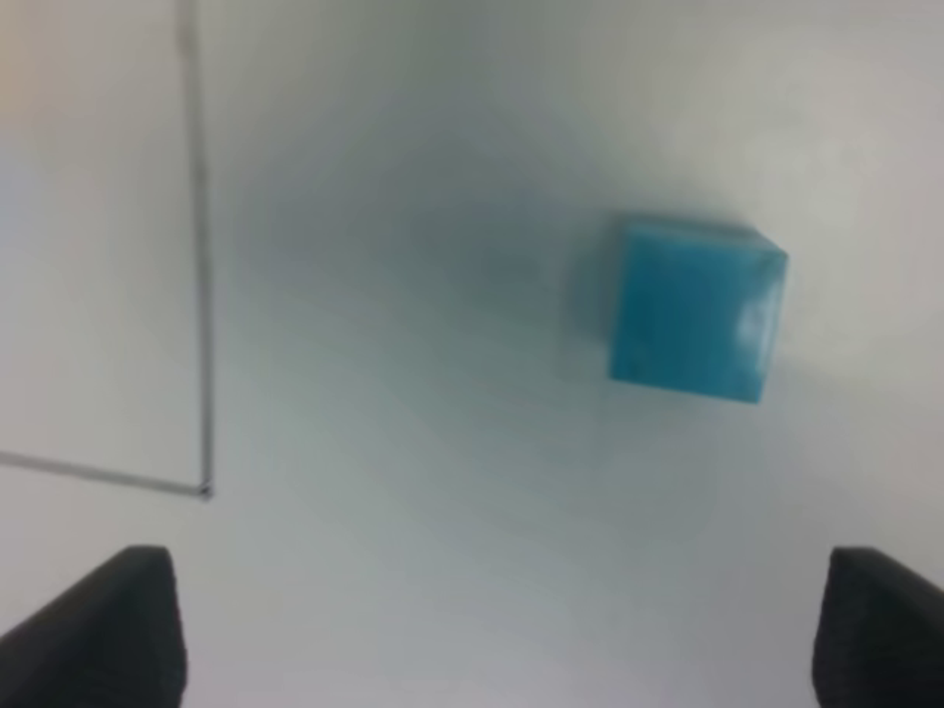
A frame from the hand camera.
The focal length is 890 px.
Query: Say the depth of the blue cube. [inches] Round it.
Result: 10 inches
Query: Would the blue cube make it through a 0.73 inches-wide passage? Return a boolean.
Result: false
